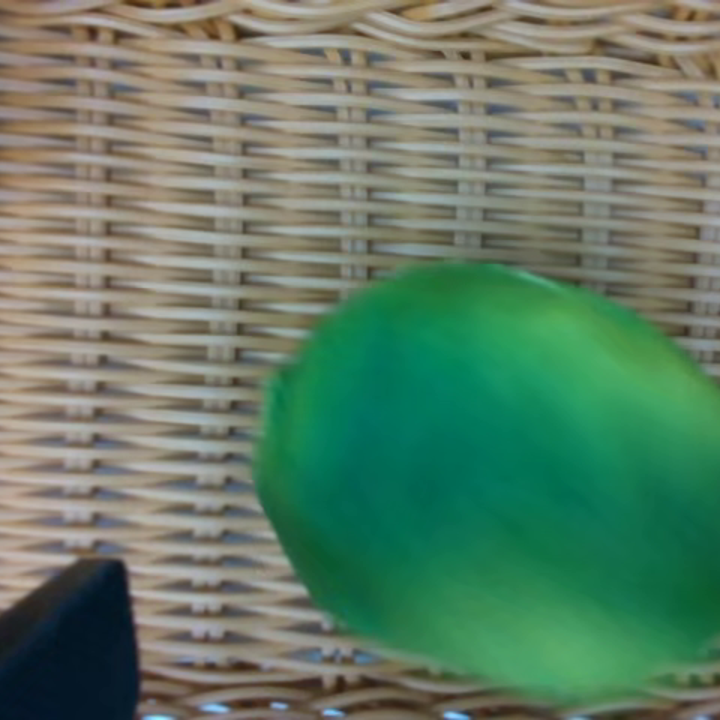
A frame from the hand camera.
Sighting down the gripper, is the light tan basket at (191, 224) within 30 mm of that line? No.
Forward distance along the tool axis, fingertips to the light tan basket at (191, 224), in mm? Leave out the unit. 84
